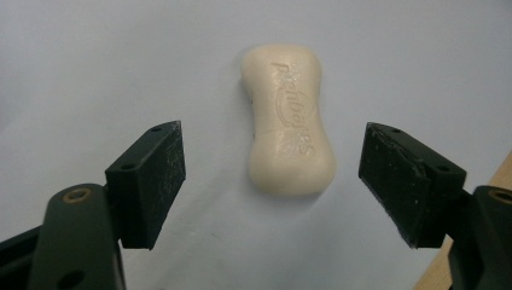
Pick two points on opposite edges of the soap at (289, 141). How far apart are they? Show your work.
Physical size ≈ 8.9 cm
Edge pixels: (282, 44), (293, 195)
Apparent size = √((293 − 282)² + (195 − 44)²) = 151 px
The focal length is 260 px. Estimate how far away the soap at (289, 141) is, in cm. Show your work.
Depth = focal length × physical size ÷ apparent size = 260 × 8.9 ÷ 151 = 15.3 cm
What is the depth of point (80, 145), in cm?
15.8
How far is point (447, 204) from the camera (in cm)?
7.3
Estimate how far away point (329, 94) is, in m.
0.19
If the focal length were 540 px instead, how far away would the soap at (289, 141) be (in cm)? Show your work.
Depth = focal length × physical size ÷ apparent size = 540 × 8.9 ÷ 151 = 31.8 cm
